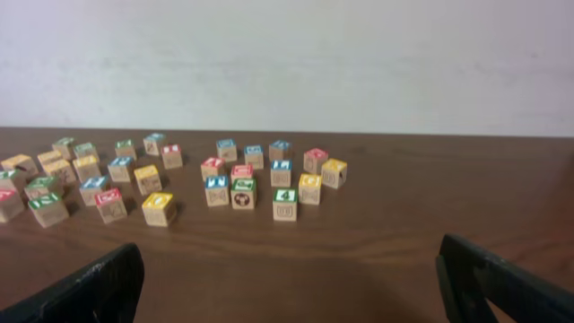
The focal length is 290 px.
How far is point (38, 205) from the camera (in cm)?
36.1
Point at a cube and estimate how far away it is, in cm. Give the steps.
Location: (285, 196)
Edges: (284, 220), (285, 189)
Apparent size = √((285 − 284)² + (220 − 189)²) = 31 px
True size ≈ 3.9 cm
Distance = focal length × true size / apparent size = 290 × 3.9 / 31 = 36.5 cm
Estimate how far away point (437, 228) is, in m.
0.367
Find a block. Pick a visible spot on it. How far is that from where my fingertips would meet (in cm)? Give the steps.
Where the fingertips would meet: at (283, 267), depth ≈ 9.5 cm
Block: at (47, 205), depth ≈ 36.2 cm
Forward = object depth − fingertip depth = 36.2 − 9.5 = 26.7 cm
Right of the fingertips ≈ -29.8 cm
Down from the fingertips ≈ 2.3 cm
Total distance = √(forward² + right² + down²) = √(26.7² + (-29.8)² + 2.3²) = 40.1 cm
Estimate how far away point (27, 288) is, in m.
0.292
